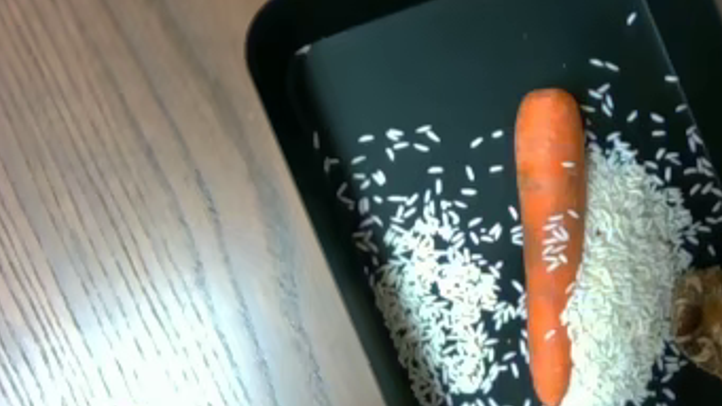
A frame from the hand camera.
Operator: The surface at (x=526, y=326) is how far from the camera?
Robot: About 29.7 cm
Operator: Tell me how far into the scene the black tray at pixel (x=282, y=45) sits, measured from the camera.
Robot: About 30.0 cm
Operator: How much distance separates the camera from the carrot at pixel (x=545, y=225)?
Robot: About 27.7 cm
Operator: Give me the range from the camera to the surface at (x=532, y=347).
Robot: About 28.8 cm
